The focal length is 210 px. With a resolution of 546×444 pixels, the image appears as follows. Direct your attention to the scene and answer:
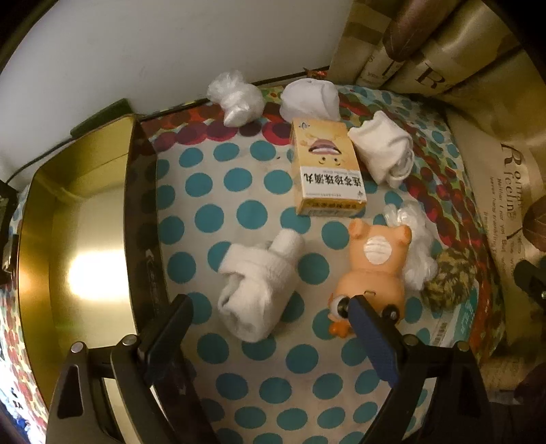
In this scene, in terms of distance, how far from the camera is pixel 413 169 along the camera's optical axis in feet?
0.626

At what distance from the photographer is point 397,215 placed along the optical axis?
145 millimetres

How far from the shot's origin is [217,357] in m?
0.129

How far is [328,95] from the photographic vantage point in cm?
15.4

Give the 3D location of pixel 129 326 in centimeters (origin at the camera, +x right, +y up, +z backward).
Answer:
(-10.9, -7.1, -12.5)

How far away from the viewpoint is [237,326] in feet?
0.401

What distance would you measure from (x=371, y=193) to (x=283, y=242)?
0.108 metres

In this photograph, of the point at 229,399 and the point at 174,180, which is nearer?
the point at 229,399

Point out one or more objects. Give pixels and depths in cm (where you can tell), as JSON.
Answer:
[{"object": "pig toy", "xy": [372, 270], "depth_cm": 12.0}, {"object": "rolled sock", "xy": [259, 283], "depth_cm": 11.1}, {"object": "dotted cloth", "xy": [239, 382], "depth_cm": 12.4}, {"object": "gold tin", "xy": [78, 219]}]

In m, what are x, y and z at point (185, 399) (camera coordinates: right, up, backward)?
(-0.055, -0.107, -0.097)

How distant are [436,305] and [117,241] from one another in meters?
0.282

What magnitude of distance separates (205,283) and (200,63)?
0.775 ft

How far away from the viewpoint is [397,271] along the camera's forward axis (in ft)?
0.378

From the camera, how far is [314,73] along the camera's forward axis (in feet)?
0.625

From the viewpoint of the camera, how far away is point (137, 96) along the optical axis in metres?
0.176

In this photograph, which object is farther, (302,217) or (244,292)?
(302,217)

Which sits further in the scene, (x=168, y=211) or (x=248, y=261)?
(x=168, y=211)

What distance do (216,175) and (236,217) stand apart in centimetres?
4.4
